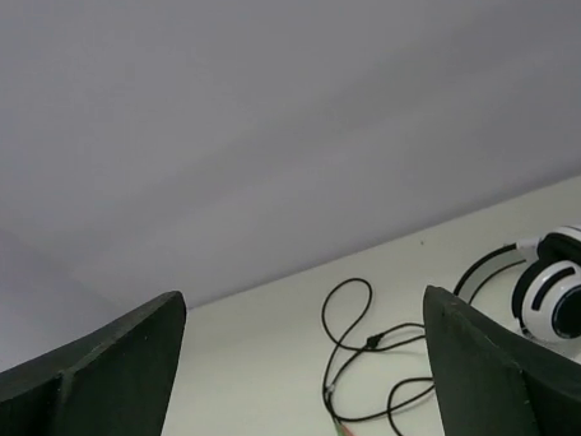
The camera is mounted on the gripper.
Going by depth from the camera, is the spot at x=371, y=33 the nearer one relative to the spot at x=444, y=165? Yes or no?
Yes.
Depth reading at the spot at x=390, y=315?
29.3 inches.
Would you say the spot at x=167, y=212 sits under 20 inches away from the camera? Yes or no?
No.
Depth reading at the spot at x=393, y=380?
26.2 inches.
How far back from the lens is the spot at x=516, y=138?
26.9 inches.
